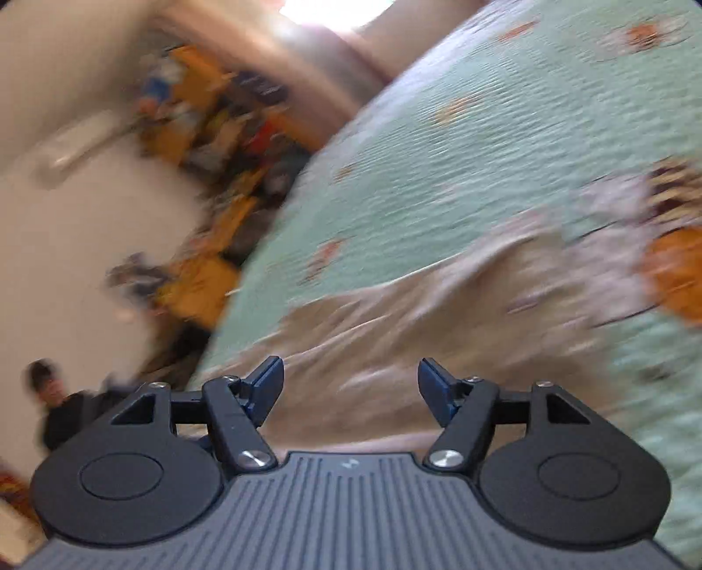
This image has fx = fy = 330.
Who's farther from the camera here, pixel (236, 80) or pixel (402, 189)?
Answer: pixel (236, 80)
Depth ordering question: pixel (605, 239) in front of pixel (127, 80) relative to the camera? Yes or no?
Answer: yes
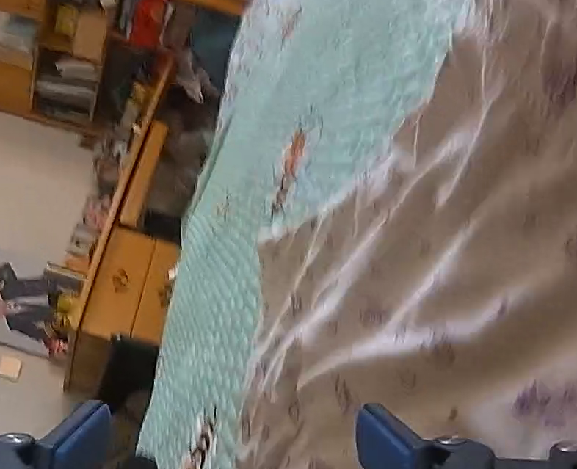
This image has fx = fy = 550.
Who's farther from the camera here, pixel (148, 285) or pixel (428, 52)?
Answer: pixel (148, 285)
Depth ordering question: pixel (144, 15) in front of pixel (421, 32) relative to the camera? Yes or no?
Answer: no
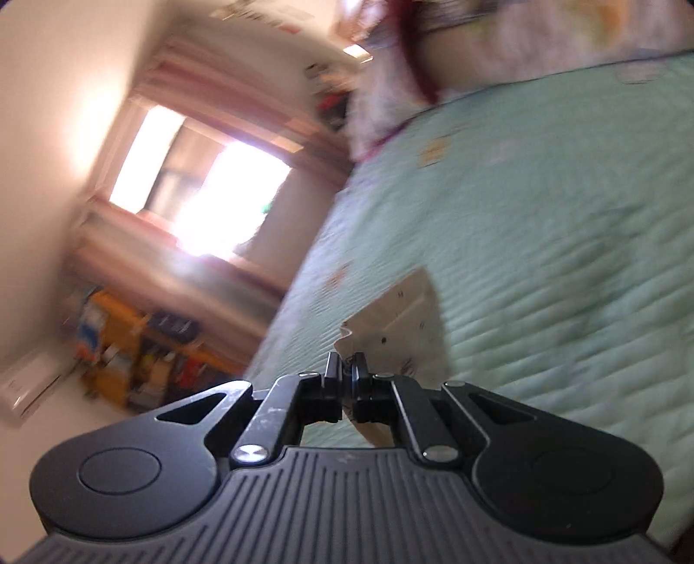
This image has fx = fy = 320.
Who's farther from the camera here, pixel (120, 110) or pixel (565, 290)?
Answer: pixel (120, 110)
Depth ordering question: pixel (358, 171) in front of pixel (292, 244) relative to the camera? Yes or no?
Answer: yes
